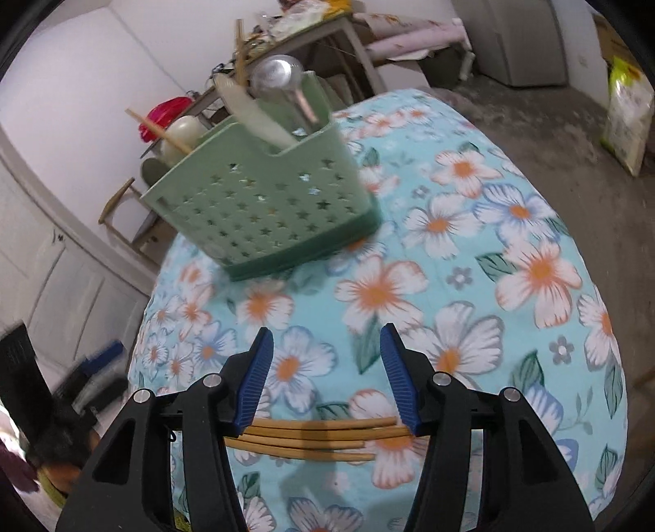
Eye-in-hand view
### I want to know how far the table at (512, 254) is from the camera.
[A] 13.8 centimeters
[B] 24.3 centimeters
A

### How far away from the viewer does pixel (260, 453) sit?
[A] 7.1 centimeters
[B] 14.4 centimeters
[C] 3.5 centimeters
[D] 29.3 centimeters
B

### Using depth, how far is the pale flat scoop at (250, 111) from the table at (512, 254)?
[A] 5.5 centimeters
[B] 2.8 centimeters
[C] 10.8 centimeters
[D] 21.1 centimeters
D

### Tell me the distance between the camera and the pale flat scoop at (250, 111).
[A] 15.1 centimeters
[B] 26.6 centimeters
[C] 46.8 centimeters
A

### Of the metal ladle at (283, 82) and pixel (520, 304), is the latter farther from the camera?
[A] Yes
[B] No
B

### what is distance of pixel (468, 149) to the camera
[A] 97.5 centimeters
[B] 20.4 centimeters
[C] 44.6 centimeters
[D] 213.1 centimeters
B

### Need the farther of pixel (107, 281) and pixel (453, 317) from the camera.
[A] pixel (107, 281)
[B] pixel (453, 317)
A

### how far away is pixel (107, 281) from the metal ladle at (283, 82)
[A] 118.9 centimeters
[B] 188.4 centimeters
B

